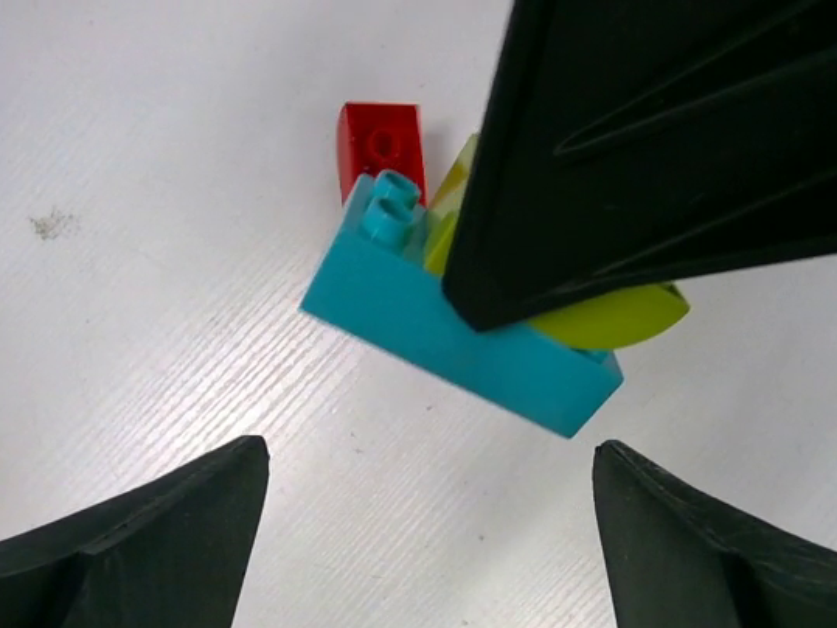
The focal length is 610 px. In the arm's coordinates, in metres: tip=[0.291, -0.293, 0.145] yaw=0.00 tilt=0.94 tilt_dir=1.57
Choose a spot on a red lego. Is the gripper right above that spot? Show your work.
Red lego: at (379, 139)
Where the gripper would land: (435, 436)
Gap right in the image ≈ -0.022 m
Gap up in the image ≈ 0.120 m
Image right, in the arm's axes = (cos(yaw), sin(yaw)) = (cos(0.00), sin(0.00)) = (1.000, 0.000)
Image up, in the arm's axes = (-sin(yaw), cos(yaw)) = (0.000, 1.000)
Move = gap right · image right + gap up · image up = -0.022 · (1.000, 0.000) + 0.120 · (0.000, 1.000) = (-0.022, 0.120) m
Target = tip + move = (0.291, -0.293) + (-0.022, 0.120) = (0.269, -0.173) m
Distance to move = √((-0.022)² + 0.120²) = 0.122 m
Lined up (within 0.02 m)? 0.122 ≥ 0.02, so no
